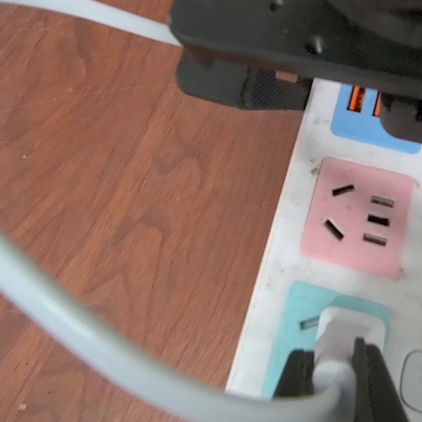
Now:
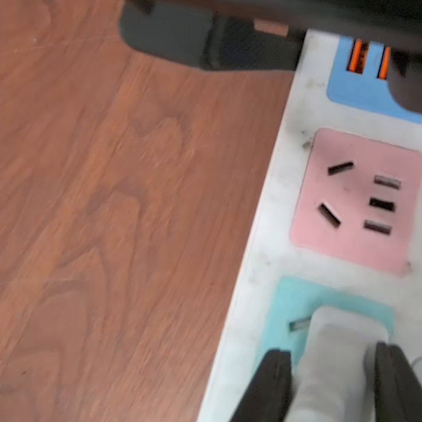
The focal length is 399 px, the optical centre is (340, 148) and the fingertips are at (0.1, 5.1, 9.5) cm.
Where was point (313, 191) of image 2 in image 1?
[320, 209]
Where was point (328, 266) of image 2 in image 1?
[333, 273]
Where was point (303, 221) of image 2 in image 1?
[312, 234]
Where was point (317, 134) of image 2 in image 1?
[323, 162]
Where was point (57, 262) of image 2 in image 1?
[84, 288]
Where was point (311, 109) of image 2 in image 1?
[318, 141]
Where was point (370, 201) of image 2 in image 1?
[368, 217]
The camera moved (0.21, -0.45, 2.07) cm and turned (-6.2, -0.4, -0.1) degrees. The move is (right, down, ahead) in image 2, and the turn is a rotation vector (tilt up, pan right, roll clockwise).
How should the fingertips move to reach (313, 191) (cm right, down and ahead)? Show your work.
Match in image 1: (320, 209)
Lens distortion: small, but non-square pixels can throw off triangulation
Estimated depth ≈ 12.0 cm
Right of the camera = (x − centre x) × depth ÷ focal length = (313 − 340) × 12.0 ÷ 399 = -0.8 cm
Down from the camera = (y − centre y) × depth ÷ focal length = (191 − 148) × 12.0 ÷ 399 = 1.3 cm
Offset = (right, down, depth) − fingertips = (-0.8, 1.3, 12.0) − (0.1, 5.1, 9.5) = (-0.9, -3.8, 2.5) cm
Between the fingers? no
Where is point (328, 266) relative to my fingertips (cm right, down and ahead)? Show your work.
Match in image 1: (333, 273)
Lens distortion: small, but non-square pixels can throw off triangulation
Estimated depth ≈ 11.4 cm
Right of the camera ≈ -0.3 cm
Down from the camera ≈ 3.2 cm
Offset = (right, down, depth) − fingertips = (-0.3, 3.2, 11.4) − (0.1, 5.1, 9.5) = (-0.4, -1.9, 1.9) cm
Between the fingers? no
